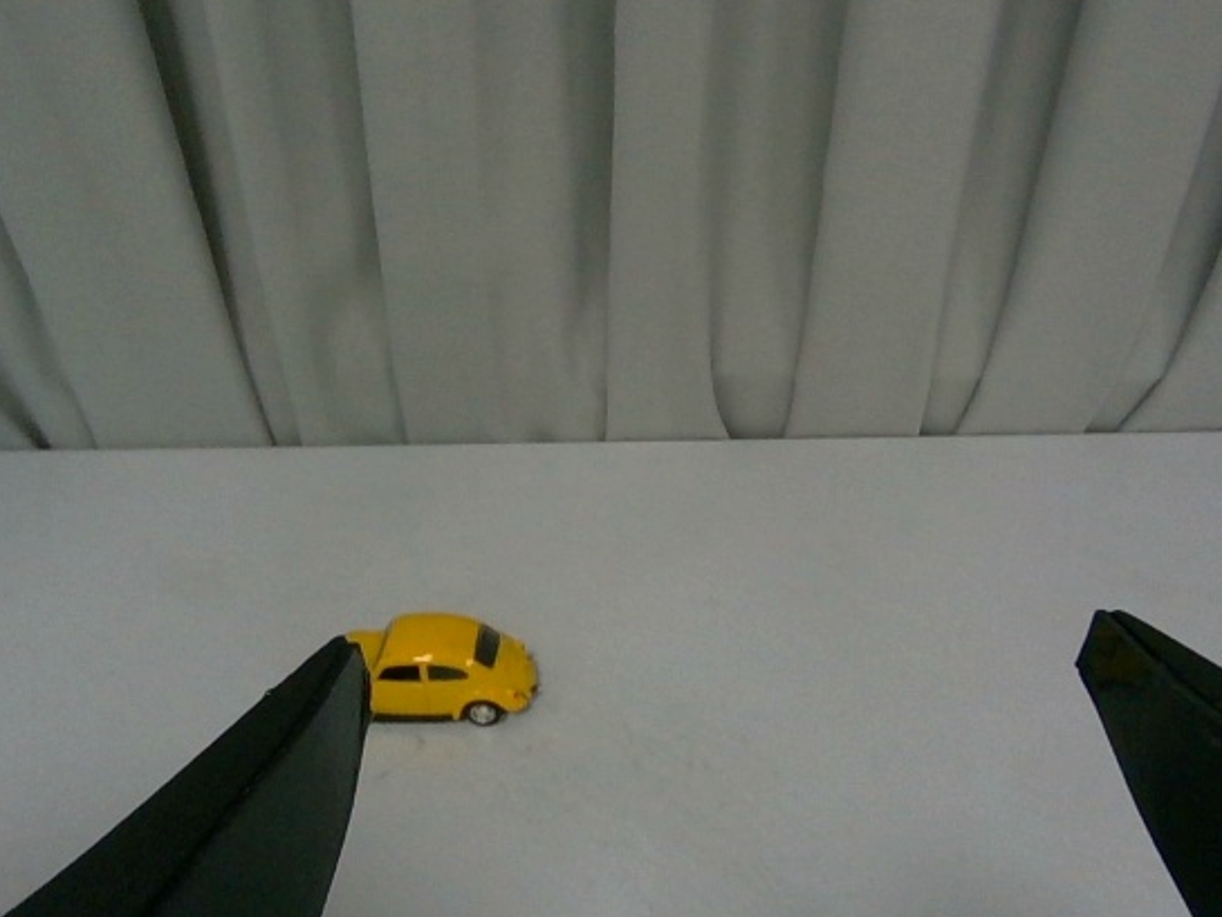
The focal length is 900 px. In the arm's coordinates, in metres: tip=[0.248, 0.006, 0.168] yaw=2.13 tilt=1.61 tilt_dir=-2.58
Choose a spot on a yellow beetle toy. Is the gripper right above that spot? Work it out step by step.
Yellow beetle toy: pixel (442, 669)
Going straight down, the gripper lands: below the picture
Offset right in the picture ≈ -0.086 m
Offset up in the picture ≈ 0.214 m
Picture right, in the arm's axes = (cos(yaw), sin(yaw)) = (cos(2.13), sin(2.13)) = (-0.531, 0.848)
Picture up, in the arm's axes = (-sin(yaw), cos(yaw)) = (-0.848, -0.531)
Move = offset right * picture right + offset up * picture up = -0.086 * (-0.531, 0.848) + 0.214 * (-0.848, -0.531) = (-0.136, -0.187) m
New position = tip + move = (0.248, 0.006) + (-0.136, -0.187) = (0.112, -0.181) m
Length of the move = sqrt((-0.136)^2 + (-0.187)^2) = 0.231 m
Lined up (within 0.02 m)? 0.231 >= 0.02, so no
